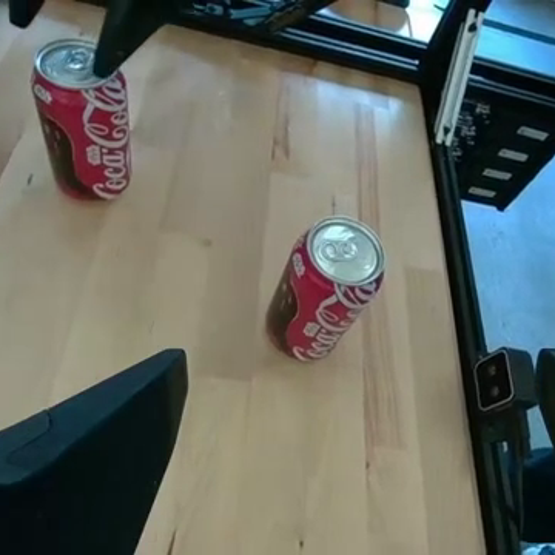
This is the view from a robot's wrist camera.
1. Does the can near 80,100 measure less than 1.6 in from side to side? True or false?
false
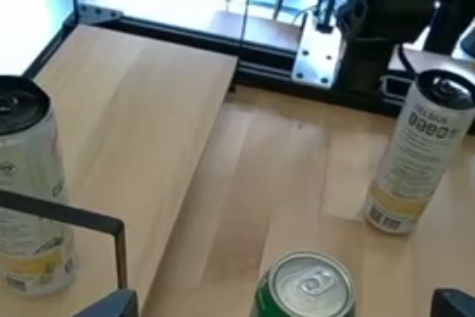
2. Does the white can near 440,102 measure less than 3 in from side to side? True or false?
true
